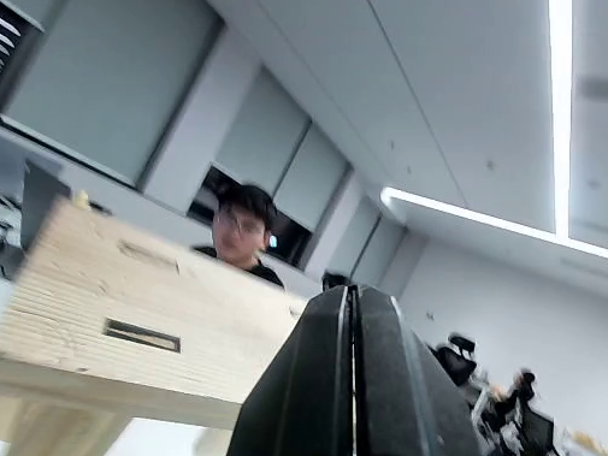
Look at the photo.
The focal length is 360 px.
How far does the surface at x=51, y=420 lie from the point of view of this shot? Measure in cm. 16.9 cm.
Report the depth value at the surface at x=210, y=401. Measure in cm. 17.6 cm.
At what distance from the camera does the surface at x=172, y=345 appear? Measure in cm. 19.3 cm.
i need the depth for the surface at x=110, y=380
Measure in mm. 157 mm.
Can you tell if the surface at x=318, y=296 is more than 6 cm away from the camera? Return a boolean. True
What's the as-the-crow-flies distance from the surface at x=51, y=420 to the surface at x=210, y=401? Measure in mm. 69 mm.
